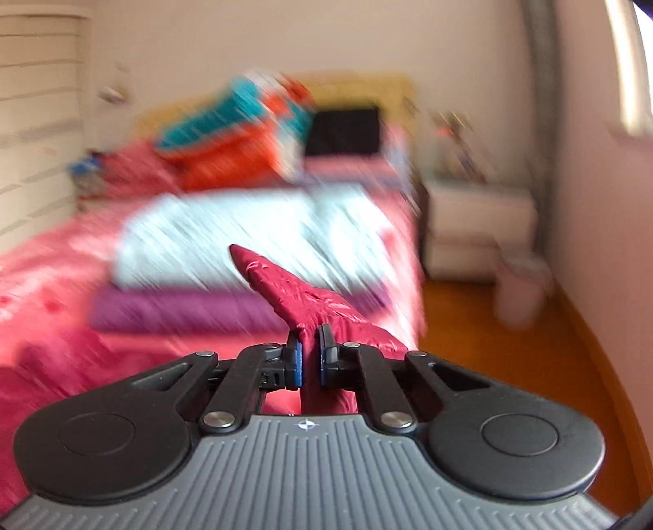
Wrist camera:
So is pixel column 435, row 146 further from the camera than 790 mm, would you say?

yes

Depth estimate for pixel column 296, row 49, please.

1193 mm

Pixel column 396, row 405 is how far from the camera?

62 mm

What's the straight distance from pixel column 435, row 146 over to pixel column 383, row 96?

333 mm

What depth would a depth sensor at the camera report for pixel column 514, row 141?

1108 mm

